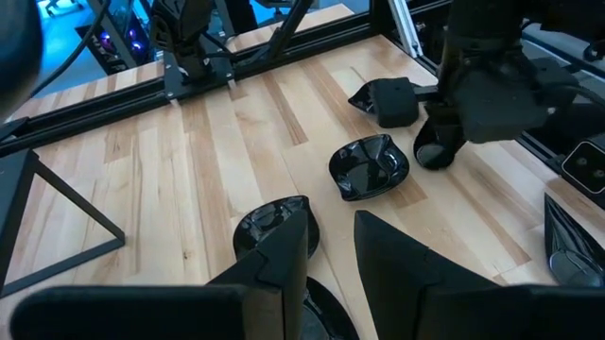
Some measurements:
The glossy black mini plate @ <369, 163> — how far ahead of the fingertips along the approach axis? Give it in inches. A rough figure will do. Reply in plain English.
The forward distance from the fingertips along the gripper's pointing direction to the glossy black mini plate @ <369, 163> is 10 in.
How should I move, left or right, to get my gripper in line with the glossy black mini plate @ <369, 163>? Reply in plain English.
To reach the glossy black mini plate @ <369, 163>, the hand has to go right.
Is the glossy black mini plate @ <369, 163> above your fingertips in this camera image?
Yes.
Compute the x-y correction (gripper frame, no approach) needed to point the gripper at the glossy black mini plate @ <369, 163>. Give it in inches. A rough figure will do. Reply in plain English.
To line the gripper up with the glossy black mini plate @ <369, 163> in its own frame, it should move 3 in right and 2 in down.
